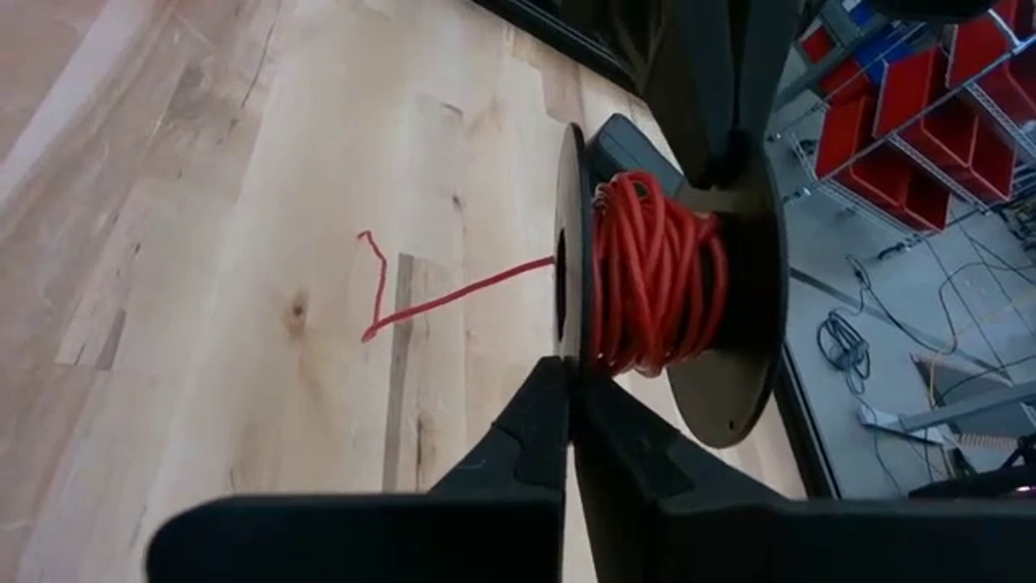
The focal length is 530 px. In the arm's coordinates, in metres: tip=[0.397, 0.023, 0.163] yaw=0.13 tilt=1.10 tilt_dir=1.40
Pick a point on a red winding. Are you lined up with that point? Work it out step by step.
Red winding: at (658, 277)
Where the gripper would land, going straight down: (571, 382)
Error right in the picture ≈ 0.004 m
Error up in the picture ≈ 0.012 m
Picture right, in the arm's axes = (cos(yaw), sin(yaw)) = (cos(0.13), sin(0.13)) = (0.992, 0.130)
Picture up, in the arm's axes = (-sin(yaw), cos(yaw)) = (-0.130, 0.992)
Move = error right · picture right + error up · picture up = 0.004 · (0.992, 0.130) + 0.012 · (-0.130, 0.992) = (0.002, 0.012) m
New position = tip + move = (0.397, 0.023) + (0.002, 0.012) = (0.399, 0.035) m
Distance to move = √(0.002² + 0.012²) = 0.012 m
Lined up (within 0.02 m)? 0.012 < 0.02, so yes
